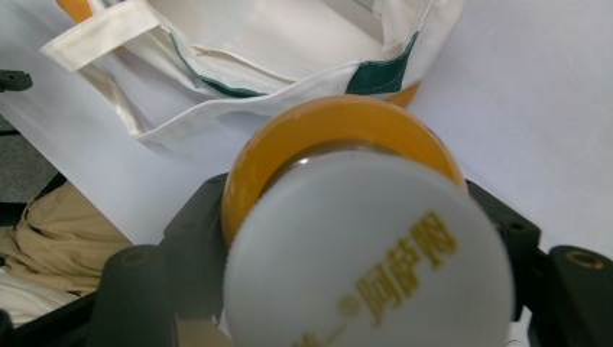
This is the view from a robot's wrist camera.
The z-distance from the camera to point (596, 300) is 6 centimeters.
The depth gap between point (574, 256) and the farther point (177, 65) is 18 centimeters.
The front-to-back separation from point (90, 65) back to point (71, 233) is 11 centimeters.
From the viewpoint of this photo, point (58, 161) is 35 centimeters away.
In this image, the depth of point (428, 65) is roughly 23 centimeters.
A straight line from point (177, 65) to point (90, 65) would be 14 centimeters long.
